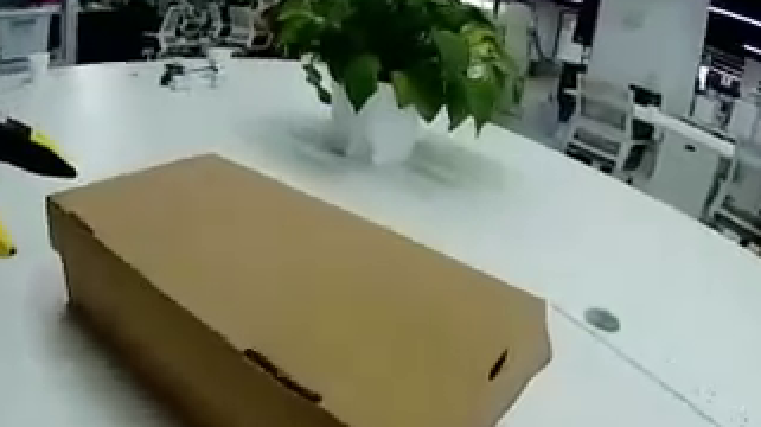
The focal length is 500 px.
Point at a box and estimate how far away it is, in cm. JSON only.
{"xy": [340, 357], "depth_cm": 20.6}
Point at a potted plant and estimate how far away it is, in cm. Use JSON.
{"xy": [406, 55], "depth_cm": 63.5}
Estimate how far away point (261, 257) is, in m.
0.27
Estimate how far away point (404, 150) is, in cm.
76.7
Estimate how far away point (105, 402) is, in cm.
27.7
